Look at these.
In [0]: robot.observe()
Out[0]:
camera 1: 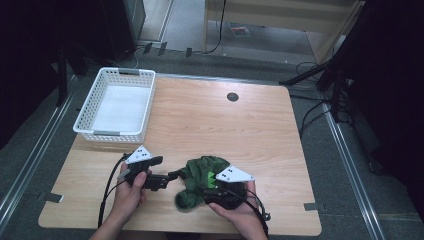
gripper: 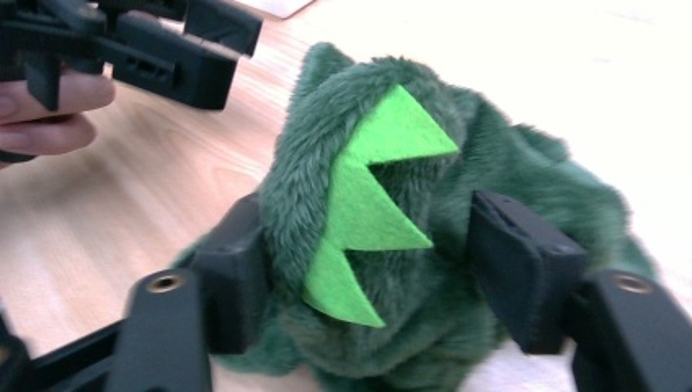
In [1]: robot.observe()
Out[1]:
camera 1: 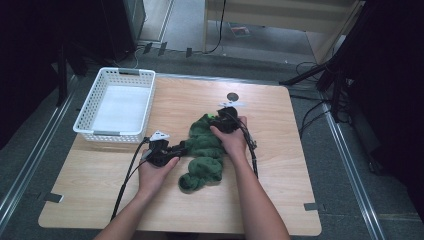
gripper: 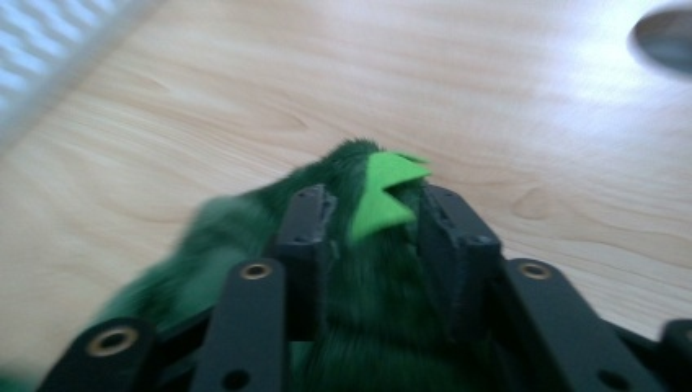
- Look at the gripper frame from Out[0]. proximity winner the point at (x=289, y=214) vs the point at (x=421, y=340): The point at (x=289, y=214).
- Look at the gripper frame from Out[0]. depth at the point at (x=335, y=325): 8.5 cm.
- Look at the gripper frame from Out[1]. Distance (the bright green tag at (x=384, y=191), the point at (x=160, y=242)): 10.6 cm.
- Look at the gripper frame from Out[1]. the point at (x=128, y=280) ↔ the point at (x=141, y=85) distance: 12.7 cm.
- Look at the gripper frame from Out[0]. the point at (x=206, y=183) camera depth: 21.3 cm.
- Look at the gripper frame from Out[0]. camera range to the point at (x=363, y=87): 7.0 cm.
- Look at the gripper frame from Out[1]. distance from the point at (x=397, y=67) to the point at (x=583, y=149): 9.4 cm.
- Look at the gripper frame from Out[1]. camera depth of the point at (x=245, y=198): 15.2 cm.
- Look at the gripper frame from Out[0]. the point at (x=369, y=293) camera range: 8.3 cm.
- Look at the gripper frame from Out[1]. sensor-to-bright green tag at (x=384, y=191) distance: 11.6 cm.
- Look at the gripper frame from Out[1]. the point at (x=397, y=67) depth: 18.4 cm.
